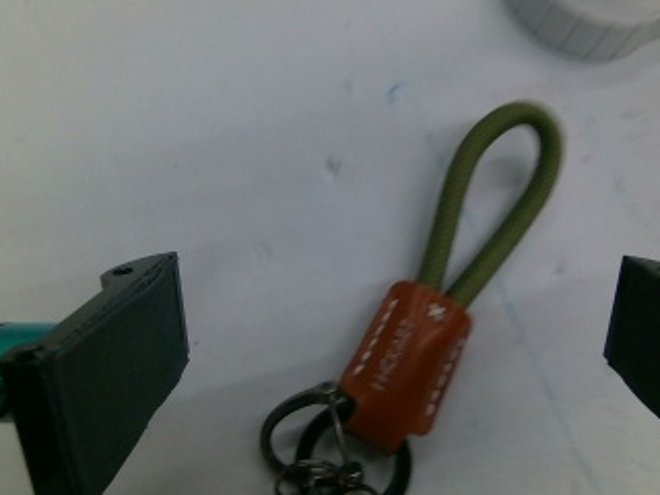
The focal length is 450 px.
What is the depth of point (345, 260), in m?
0.128
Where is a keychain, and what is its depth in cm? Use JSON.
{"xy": [382, 403], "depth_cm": 10.4}
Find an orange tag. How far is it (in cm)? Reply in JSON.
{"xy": [397, 376], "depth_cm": 10.6}
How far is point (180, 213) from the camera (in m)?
0.127
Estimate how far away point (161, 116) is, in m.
0.135
